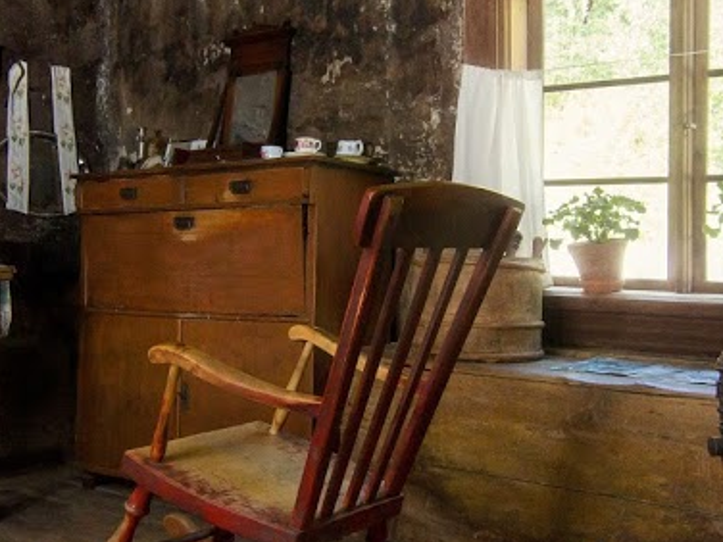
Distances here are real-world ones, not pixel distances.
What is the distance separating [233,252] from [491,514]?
1.32 meters

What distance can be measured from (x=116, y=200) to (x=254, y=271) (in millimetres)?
799

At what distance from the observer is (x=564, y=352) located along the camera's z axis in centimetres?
338

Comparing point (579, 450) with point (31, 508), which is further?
point (31, 508)

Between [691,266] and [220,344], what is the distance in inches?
65.6

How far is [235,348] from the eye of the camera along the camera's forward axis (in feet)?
11.8

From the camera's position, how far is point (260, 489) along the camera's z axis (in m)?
2.15

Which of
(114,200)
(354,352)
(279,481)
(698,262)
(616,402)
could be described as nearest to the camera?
(354,352)

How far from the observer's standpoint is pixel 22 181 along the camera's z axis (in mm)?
4475

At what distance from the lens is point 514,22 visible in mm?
3661

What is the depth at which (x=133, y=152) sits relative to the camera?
189 inches

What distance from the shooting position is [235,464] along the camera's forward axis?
7.61 feet

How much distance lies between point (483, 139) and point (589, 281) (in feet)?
2.05

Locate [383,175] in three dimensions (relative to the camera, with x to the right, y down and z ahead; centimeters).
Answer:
(8, -36, 375)

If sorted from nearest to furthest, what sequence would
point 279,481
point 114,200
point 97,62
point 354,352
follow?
point 354,352
point 279,481
point 114,200
point 97,62

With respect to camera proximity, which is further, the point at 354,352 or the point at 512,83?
the point at 512,83

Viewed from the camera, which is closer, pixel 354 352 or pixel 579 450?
pixel 354 352

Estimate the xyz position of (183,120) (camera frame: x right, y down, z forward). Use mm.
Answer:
(-826, -696, 4576)

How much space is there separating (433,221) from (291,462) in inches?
32.1

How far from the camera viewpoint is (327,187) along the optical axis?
3467 mm

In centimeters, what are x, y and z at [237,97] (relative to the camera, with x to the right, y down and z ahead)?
(-54, -75, 429)

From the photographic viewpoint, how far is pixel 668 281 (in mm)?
3411

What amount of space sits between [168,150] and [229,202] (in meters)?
0.78
